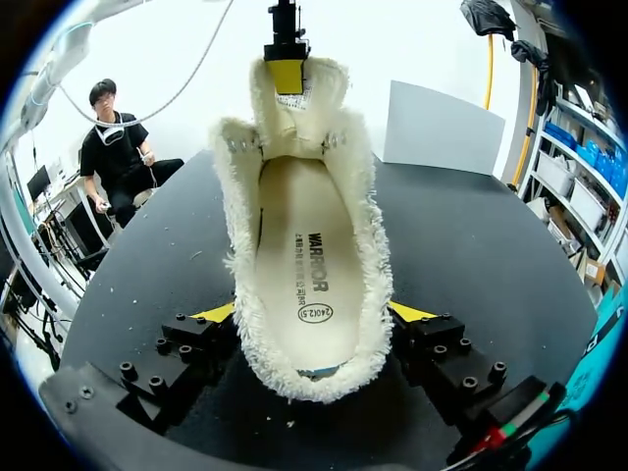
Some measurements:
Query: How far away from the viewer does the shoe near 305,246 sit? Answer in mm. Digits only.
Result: 129
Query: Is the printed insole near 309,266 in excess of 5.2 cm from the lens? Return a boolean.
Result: True
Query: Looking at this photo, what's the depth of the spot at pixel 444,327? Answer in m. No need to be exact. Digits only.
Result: 0.06
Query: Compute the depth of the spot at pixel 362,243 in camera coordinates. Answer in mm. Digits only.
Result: 99
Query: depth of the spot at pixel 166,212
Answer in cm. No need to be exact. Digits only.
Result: 21
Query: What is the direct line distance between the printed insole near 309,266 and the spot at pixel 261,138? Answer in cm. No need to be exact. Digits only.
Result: 10
